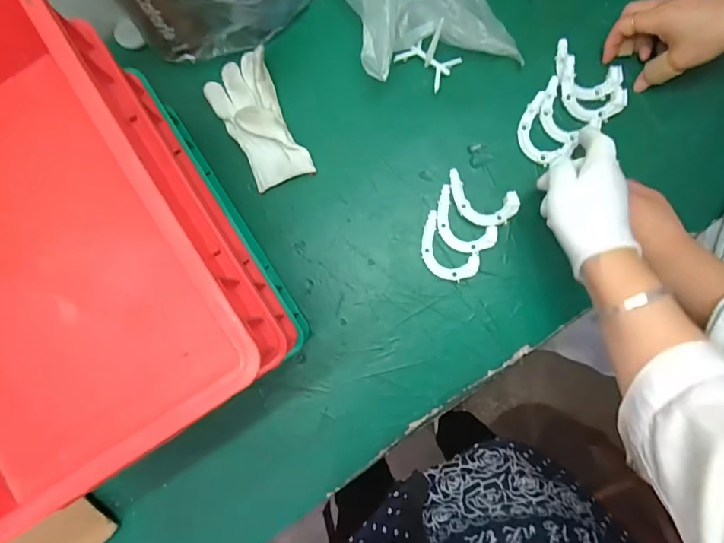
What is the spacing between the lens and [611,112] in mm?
489

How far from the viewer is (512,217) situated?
19.16 inches

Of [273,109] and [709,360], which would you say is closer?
[709,360]

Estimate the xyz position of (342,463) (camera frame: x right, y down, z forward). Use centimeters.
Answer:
(-2.2, 22.1, 50.3)

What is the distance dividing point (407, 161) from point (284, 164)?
0.473 feet

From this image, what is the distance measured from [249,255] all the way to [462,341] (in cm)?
25.2

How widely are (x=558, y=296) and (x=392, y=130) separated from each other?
27.0 cm

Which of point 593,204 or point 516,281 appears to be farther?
point 516,281

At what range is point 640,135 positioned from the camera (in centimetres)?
51.6

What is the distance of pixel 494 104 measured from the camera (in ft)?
1.664

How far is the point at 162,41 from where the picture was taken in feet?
1.633

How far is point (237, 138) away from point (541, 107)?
1.154 feet

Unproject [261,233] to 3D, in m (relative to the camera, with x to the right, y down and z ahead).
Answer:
(-0.119, -0.044, 0.516)

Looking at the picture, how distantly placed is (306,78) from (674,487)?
0.509 metres

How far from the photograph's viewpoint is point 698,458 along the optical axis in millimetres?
266

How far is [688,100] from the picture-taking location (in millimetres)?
490

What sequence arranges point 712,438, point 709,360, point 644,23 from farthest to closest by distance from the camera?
point 644,23
point 709,360
point 712,438

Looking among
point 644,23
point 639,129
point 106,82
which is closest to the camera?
point 106,82

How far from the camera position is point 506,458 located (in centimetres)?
49.1

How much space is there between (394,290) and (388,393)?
0.385 feet

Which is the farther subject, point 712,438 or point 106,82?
point 106,82

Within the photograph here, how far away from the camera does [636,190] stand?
1.463 ft

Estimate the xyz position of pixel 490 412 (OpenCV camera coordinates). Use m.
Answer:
(0.364, 0.400, 1.243)
